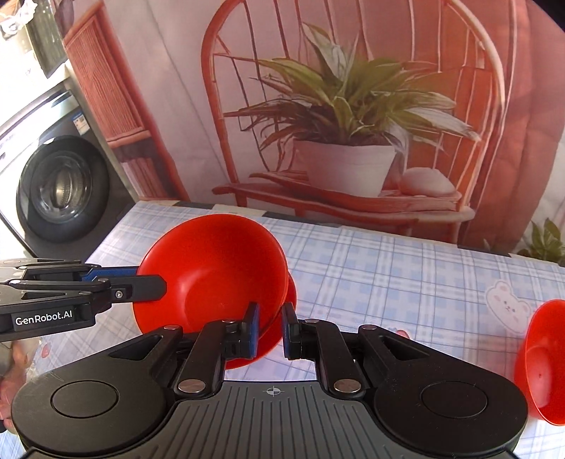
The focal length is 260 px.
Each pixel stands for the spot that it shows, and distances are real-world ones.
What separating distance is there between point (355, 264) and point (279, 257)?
0.141 metres

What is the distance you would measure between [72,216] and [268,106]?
111.0 cm

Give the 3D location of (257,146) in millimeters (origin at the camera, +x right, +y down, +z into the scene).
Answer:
(-20, -154, 388)

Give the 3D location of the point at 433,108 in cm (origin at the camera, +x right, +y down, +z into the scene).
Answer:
(19.6, -16.7, 24.2)

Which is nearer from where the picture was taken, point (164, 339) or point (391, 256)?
point (164, 339)

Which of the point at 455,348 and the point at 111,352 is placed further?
the point at 455,348

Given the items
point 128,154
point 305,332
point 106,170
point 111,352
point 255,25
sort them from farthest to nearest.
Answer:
point 106,170, point 128,154, point 255,25, point 305,332, point 111,352

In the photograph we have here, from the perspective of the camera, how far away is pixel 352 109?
28.7 cm

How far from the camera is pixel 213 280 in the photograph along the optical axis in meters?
0.202

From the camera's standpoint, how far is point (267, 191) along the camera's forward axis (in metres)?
0.459

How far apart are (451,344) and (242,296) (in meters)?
0.195

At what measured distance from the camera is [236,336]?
0.098m

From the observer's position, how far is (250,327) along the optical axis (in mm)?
105

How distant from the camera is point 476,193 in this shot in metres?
0.302

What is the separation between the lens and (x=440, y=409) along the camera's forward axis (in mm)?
41

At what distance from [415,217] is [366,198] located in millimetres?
89

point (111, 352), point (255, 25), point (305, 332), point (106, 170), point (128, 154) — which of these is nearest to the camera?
point (111, 352)

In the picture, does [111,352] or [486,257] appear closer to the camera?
[111,352]

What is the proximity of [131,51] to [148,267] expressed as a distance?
0.380 m

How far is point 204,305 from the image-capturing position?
7.75 inches

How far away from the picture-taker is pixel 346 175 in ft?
1.196

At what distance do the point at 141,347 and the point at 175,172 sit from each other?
47.7 centimetres

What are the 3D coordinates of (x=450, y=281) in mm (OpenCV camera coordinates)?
(191, 37, 232)
